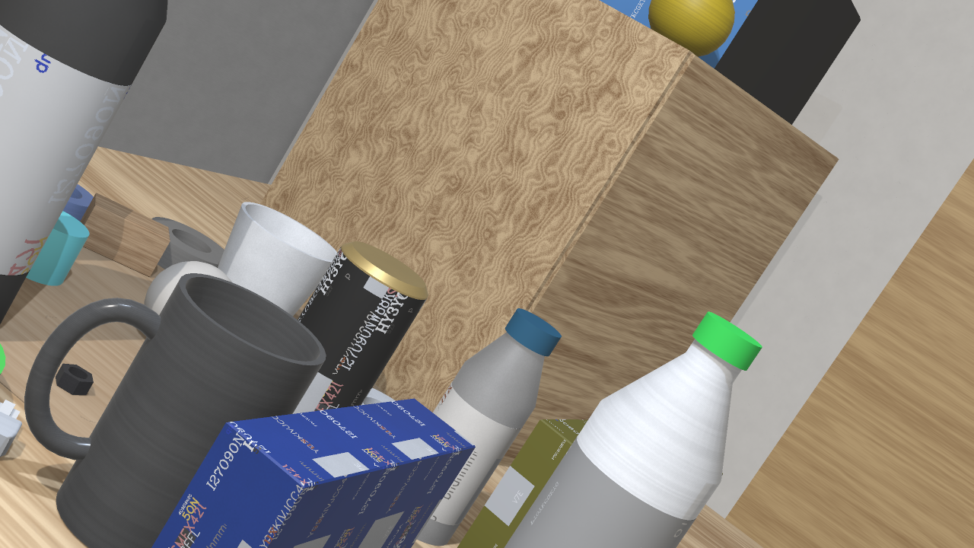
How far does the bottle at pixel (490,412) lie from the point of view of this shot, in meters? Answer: 0.706 m
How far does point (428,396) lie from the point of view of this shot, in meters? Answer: 0.895 m
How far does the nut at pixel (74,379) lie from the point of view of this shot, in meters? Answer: 0.640 m
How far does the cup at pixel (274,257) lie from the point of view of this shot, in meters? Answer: 0.834 m
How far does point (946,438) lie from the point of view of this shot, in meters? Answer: 2.091 m
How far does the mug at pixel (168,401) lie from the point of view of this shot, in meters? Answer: 0.512 m
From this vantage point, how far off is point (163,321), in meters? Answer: 0.523 m
